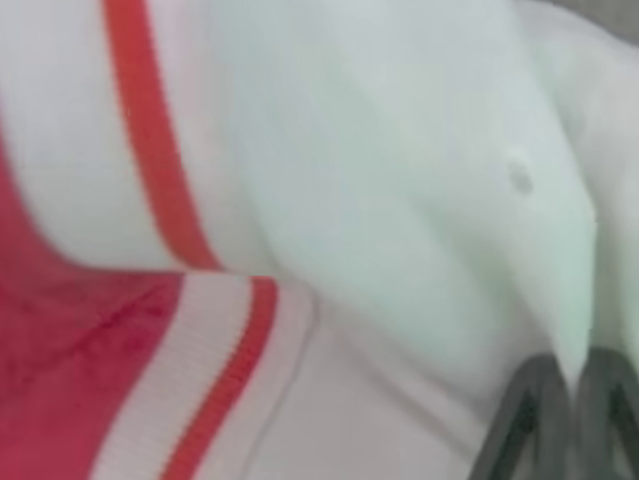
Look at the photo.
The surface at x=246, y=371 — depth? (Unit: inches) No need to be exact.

~5 in

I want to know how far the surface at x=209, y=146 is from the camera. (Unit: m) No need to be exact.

~0.12 m

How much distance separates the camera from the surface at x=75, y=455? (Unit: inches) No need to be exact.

~5 in

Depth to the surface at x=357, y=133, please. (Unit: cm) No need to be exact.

~11 cm

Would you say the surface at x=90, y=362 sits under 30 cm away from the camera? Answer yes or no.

yes

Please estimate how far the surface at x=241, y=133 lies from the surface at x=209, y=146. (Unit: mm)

~4 mm

